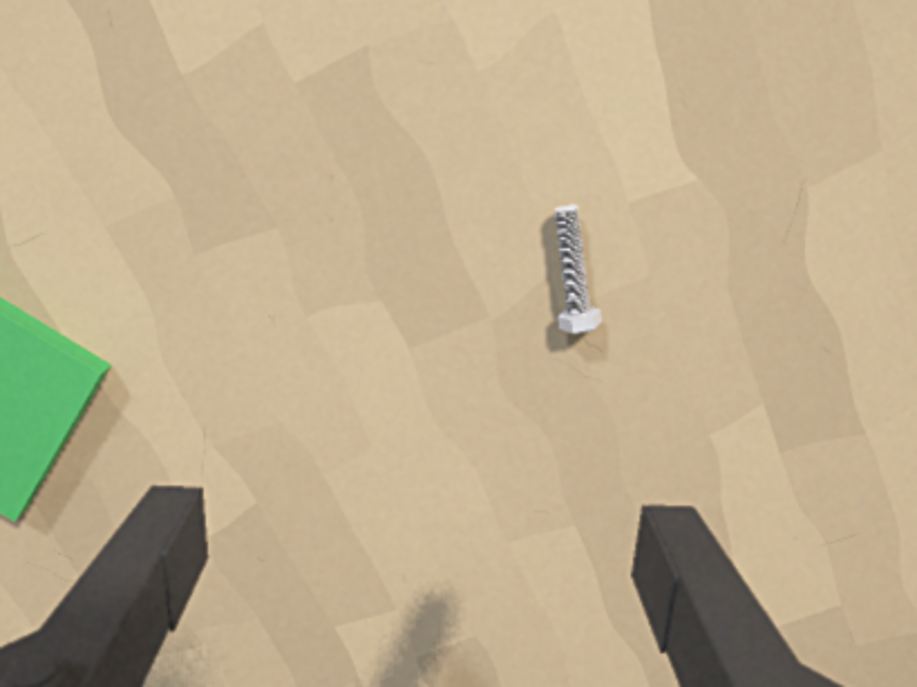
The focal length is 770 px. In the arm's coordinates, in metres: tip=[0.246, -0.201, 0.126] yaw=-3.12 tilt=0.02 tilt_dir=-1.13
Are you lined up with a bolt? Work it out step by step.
Bolt: at (573, 274)
Spot straight below the gripper: (427, 371)
Gap right in the image ≈ 0.036 m
Gap up in the image ≈ 0.030 m
Image right, in the arm's axes = (cos(yaw), sin(yaw)) = (cos(-3.12), sin(-3.12)) = (-1.000, -0.022)
Image up, in the arm's axes = (-sin(yaw), cos(yaw)) = (0.022, -1.000)
Move = gap right × image right + gap up × image up = 0.036 × (-1.000, -0.022) + 0.030 × (0.022, -1.000) = (-0.035, -0.031) m
Target = tip + move = (0.246, -0.201) + (-0.035, -0.031) = (0.211, -0.232) m
Distance to move = √((-0.035)² + (-0.031)²) = 0.047 m
Lined up (within 0.02 m)? 0.047 ≥ 0.02, so no
